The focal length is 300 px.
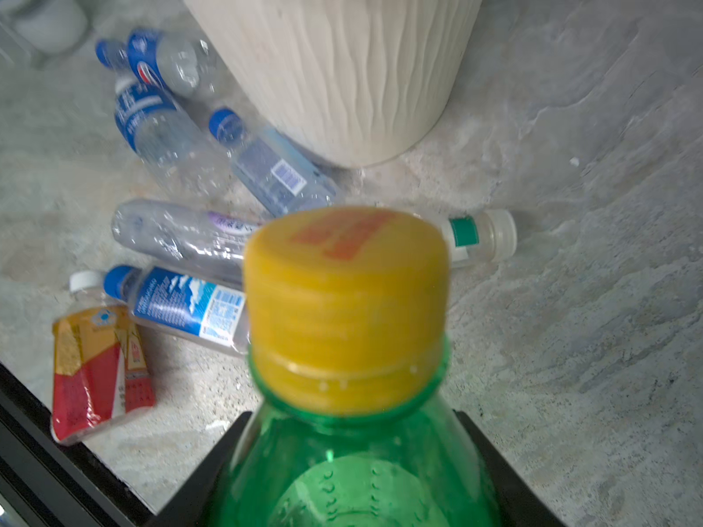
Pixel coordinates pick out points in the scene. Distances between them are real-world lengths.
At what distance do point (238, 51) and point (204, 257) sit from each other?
0.151 m

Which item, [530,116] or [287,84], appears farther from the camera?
[530,116]

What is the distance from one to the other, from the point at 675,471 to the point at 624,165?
0.241m

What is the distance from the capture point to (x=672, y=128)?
0.928ft

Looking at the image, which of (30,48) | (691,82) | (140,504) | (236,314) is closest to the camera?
(236,314)

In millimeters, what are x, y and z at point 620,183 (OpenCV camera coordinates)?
(252, -71, 277)

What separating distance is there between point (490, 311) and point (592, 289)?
8.9 cm

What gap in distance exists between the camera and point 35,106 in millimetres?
385

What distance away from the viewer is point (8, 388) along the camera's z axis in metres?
0.305

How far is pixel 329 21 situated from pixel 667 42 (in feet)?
1.251

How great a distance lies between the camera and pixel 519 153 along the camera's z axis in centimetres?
29.5

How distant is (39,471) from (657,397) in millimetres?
541

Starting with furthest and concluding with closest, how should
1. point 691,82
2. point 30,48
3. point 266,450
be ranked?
1. point 30,48
2. point 691,82
3. point 266,450

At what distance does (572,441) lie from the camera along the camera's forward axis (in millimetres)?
237

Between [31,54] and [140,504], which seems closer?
[140,504]

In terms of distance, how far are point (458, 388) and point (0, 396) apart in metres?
0.445

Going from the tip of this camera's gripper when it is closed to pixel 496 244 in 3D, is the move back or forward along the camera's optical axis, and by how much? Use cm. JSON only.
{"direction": "forward", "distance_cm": 14.0}

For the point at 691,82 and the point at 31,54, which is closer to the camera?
the point at 691,82

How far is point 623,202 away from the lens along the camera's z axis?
27.3 centimetres

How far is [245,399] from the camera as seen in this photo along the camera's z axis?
0.272m

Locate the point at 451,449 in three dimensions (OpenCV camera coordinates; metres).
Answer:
(0.022, 0.038, 0.067)

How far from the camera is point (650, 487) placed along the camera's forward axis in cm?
22.5

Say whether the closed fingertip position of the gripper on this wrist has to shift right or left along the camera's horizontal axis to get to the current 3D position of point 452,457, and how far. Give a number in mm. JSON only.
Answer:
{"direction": "right", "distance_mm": 23}

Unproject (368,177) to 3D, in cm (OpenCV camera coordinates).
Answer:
(1.8, -8.4, 30.8)

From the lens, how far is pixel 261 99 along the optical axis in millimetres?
243

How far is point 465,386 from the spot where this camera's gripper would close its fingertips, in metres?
0.194

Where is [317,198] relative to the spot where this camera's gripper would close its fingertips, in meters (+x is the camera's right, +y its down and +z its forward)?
(-0.028, -0.101, 0.156)
